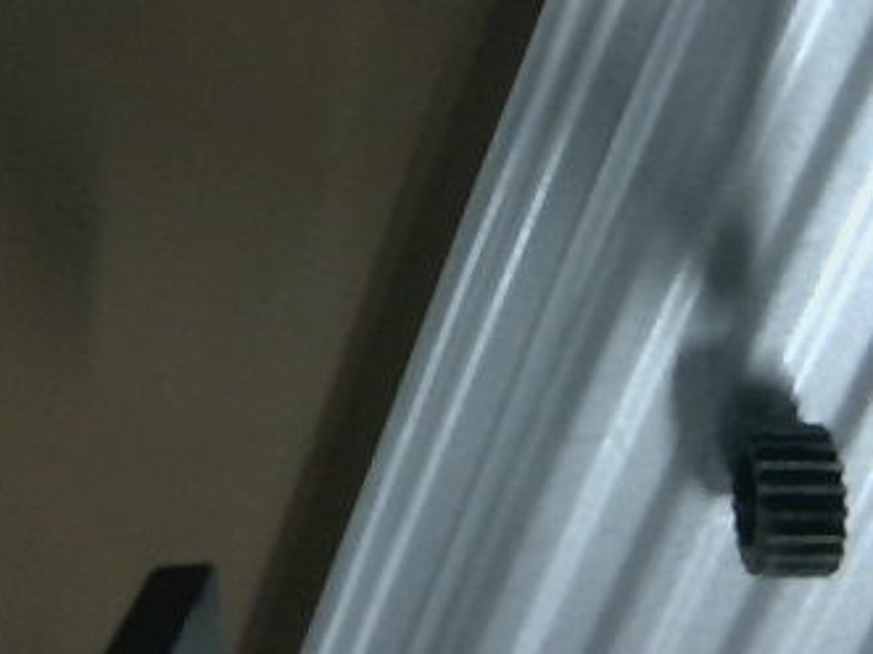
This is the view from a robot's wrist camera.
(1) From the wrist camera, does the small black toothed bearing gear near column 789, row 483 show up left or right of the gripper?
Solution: Right.
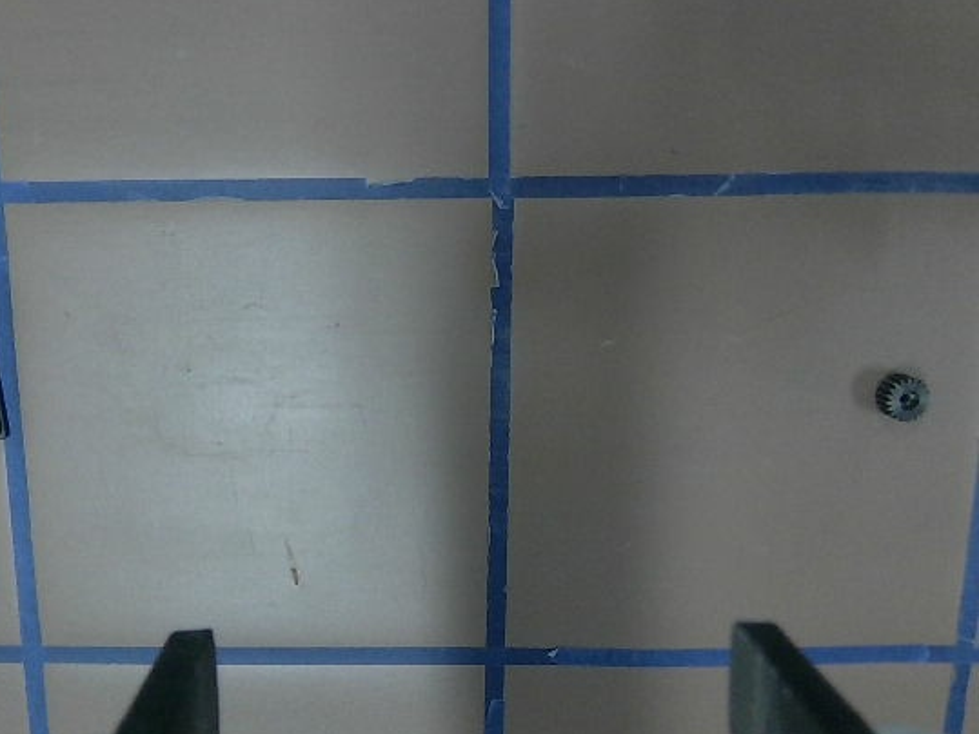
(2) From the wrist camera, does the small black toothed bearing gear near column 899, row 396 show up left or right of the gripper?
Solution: Right.
